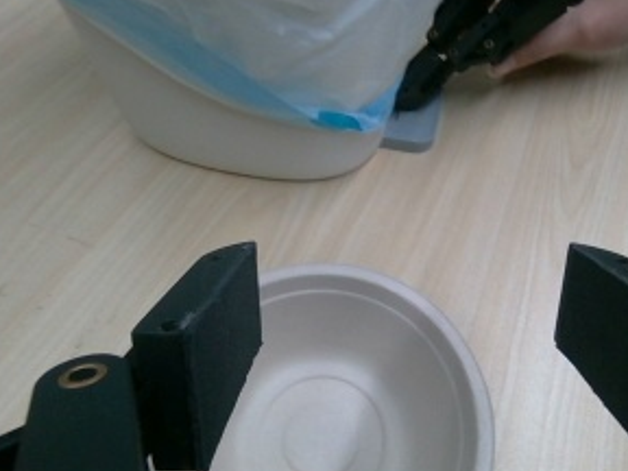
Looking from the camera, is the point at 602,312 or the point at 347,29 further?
the point at 347,29

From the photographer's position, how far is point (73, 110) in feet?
1.155

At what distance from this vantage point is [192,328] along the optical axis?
0.234 feet

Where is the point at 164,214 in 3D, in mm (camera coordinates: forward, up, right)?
(294, 12, -88)

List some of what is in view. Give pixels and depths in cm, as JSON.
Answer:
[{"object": "bowl", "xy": [365, 406], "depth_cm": 22.1}]

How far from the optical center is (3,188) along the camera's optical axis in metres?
0.313

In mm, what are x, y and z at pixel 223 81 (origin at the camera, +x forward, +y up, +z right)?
(221, 69, -40)

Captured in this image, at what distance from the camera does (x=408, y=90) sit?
0.999 ft

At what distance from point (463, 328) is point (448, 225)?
0.066 meters

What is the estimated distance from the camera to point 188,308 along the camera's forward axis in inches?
3.00

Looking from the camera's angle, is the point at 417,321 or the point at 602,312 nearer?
the point at 602,312

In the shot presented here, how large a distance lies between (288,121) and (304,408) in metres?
0.142

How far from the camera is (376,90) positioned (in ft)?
0.807

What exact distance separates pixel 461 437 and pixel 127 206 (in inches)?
9.03

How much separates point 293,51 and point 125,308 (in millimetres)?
157

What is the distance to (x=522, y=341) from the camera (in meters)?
0.234

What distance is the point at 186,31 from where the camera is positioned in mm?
201
